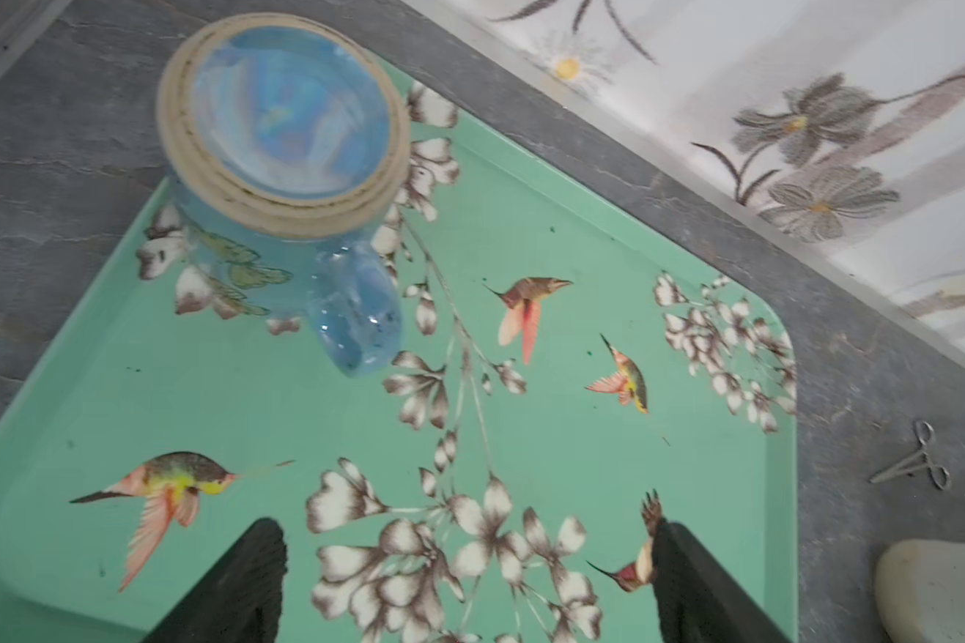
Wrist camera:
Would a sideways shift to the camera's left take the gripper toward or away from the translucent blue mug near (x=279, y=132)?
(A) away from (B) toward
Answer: (B) toward
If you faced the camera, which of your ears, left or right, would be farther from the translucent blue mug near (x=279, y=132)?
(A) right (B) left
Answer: (B) left
